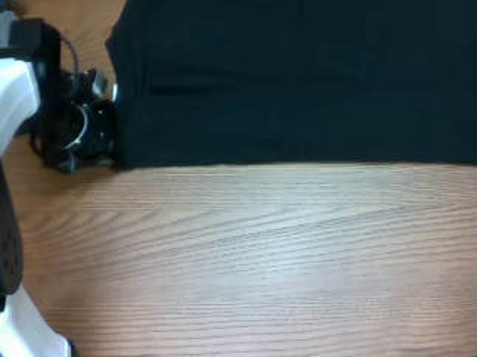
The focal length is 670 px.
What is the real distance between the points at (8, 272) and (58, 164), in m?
0.34
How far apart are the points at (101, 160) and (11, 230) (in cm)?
32.8
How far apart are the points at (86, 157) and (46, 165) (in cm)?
4.9
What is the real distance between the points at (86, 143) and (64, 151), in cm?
2.7
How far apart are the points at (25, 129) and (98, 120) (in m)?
0.10
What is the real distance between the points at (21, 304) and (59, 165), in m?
0.27
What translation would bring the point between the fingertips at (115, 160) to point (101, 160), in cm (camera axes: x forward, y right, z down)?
-8.1, -0.3, -0.5
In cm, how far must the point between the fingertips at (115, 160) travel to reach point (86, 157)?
8.2
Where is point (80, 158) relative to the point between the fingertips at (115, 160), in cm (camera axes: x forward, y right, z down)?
-9.4, -2.5, -0.8
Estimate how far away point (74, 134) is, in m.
0.80
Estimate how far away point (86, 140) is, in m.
0.82
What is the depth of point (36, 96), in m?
0.67
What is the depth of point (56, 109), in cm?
76.6
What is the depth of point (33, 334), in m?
0.61
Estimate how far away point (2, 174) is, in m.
0.51
